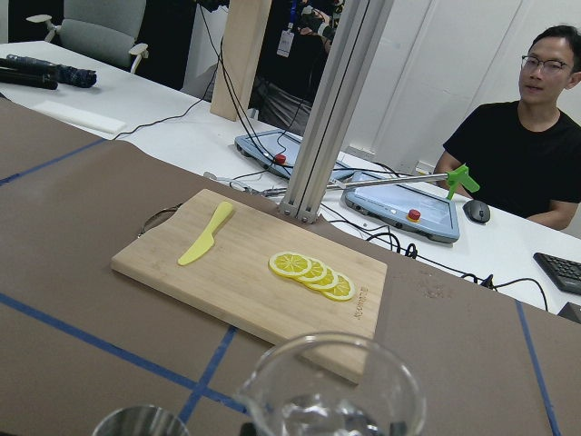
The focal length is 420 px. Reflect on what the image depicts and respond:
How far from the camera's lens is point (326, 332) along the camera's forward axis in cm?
47.7

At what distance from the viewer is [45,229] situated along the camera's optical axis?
547mm

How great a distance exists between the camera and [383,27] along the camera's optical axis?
0.573 metres

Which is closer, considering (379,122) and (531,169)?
(531,169)

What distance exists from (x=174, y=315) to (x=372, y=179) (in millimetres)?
827

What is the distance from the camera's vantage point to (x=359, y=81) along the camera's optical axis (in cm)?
60.8

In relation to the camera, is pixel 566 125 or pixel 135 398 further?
pixel 566 125

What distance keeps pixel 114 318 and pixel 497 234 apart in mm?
1052

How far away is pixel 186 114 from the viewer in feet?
4.280

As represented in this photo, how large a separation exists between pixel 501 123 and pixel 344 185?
0.888 metres

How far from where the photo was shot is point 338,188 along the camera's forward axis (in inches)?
41.76

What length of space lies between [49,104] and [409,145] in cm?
200.0

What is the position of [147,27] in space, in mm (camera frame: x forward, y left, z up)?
(2448, 841, 1103)

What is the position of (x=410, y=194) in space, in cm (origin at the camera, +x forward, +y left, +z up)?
(116.9, -33.2, 6.1)

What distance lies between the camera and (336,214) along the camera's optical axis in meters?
1.010

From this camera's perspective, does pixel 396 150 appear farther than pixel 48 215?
Yes

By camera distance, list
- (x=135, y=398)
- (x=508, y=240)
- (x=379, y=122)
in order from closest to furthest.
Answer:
(x=135, y=398), (x=508, y=240), (x=379, y=122)

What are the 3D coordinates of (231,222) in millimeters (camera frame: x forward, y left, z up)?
(642, 93, -10)

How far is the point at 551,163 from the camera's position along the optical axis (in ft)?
4.930

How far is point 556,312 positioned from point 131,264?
2.920 ft

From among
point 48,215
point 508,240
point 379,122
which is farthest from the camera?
point 379,122

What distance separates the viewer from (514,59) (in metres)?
2.216

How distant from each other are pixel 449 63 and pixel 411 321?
2101 millimetres
